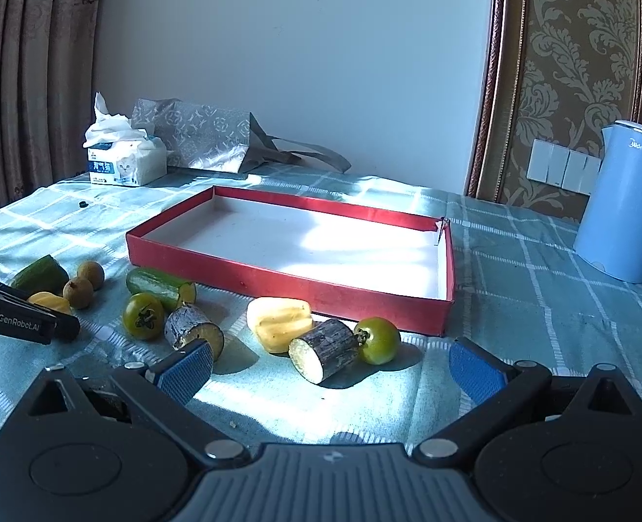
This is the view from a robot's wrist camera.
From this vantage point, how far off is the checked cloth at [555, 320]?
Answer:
31.2 centimetres.
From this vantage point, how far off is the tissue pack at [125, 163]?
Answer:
54.7 centimetres.
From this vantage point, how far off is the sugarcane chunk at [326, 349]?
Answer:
22.3 centimetres.
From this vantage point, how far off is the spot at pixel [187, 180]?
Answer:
61.0 centimetres.
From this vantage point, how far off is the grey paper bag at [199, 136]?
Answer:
63.5 centimetres.
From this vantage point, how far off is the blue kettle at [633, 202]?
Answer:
37.4 centimetres.
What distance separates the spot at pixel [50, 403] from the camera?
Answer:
6.6 centimetres.
